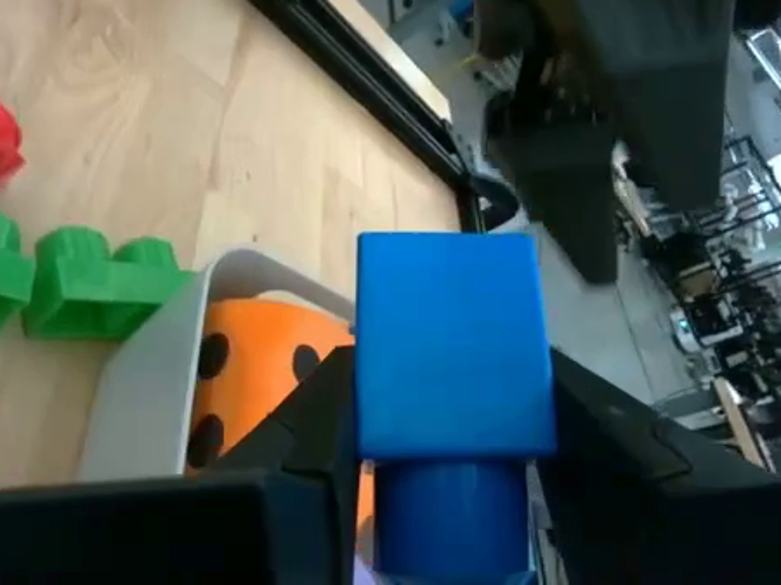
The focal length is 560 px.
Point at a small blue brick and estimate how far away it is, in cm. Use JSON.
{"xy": [453, 368], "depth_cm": 9.2}
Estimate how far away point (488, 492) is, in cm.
8.7
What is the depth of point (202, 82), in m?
0.361
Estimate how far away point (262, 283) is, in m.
0.223
